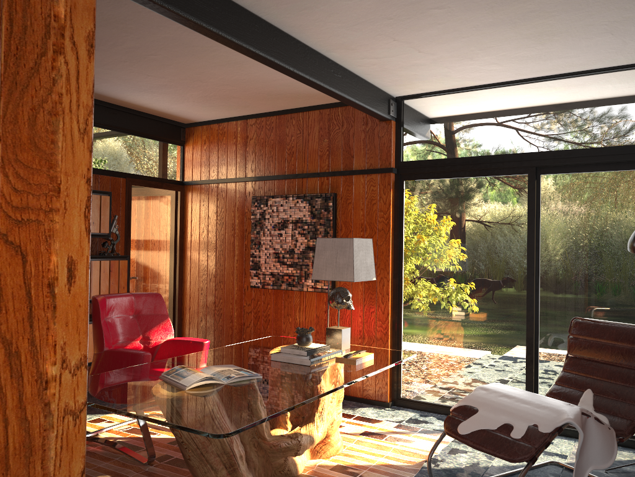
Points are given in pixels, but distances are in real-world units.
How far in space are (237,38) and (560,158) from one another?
2.45 meters

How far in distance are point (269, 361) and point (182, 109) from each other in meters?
2.92

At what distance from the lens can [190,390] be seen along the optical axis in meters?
2.54

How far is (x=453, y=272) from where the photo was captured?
171 inches

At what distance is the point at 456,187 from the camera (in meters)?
4.35

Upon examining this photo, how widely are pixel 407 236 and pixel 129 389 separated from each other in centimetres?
268

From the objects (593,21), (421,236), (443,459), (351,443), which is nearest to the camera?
(593,21)

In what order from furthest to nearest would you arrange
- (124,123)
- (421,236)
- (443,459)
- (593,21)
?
(124,123), (421,236), (443,459), (593,21)

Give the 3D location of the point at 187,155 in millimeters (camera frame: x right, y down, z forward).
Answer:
(-1366, -870, 5781)

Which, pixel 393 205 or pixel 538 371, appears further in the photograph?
pixel 393 205

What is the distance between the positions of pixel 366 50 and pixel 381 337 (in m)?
2.28

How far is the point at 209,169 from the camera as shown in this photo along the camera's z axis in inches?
221

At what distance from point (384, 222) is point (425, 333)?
0.96 meters

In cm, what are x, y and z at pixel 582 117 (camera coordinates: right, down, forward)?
(187, -85, 388)

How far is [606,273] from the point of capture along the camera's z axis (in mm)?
3821

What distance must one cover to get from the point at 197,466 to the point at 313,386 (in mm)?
659

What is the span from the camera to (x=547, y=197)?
4038 mm

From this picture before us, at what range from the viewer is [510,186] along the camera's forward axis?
163 inches

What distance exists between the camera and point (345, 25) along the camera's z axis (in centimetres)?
316

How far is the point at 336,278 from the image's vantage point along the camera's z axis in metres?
3.49

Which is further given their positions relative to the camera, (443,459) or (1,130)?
(443,459)

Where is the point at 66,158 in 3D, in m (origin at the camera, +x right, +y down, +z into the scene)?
(-0.40, -0.13, 0.87)
